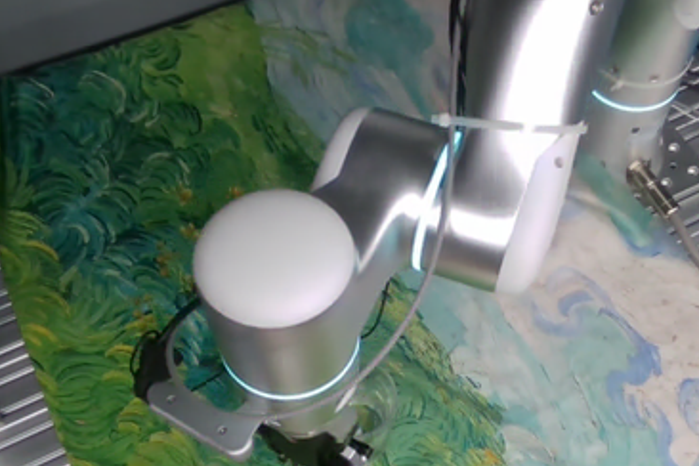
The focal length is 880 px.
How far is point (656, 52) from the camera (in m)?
0.997
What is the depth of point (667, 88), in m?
1.062
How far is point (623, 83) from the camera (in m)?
1.048
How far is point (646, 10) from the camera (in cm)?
95.7
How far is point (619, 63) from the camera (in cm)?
102.8
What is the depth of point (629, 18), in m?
0.979
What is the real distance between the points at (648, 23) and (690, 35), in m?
0.056
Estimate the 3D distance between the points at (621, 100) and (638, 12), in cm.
12.8
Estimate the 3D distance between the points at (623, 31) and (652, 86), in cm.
8.6
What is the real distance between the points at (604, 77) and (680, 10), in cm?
13.9
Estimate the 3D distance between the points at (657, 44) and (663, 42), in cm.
0.6
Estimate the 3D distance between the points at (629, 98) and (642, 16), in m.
0.121
